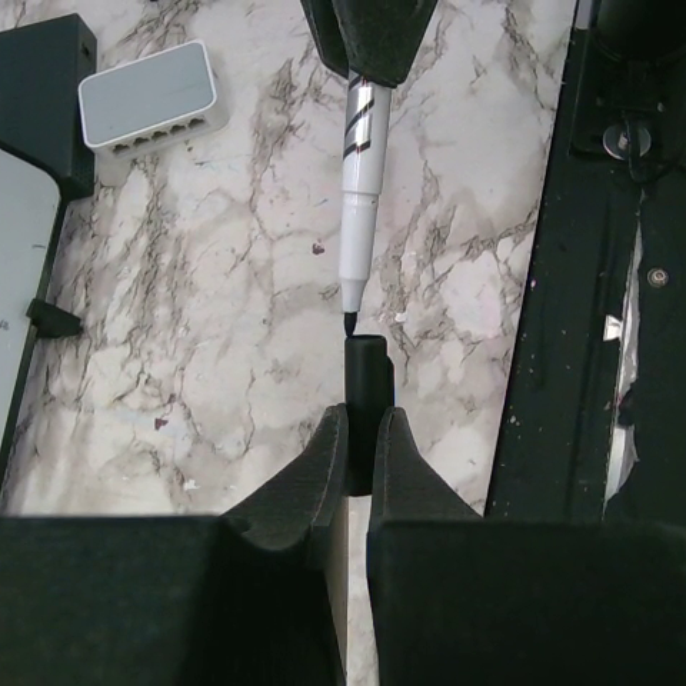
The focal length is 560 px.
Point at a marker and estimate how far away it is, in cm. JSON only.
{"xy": [369, 99], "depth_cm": 12.3}
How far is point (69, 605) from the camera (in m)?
0.031
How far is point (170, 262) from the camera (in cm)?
39.0
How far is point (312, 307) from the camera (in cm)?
36.6
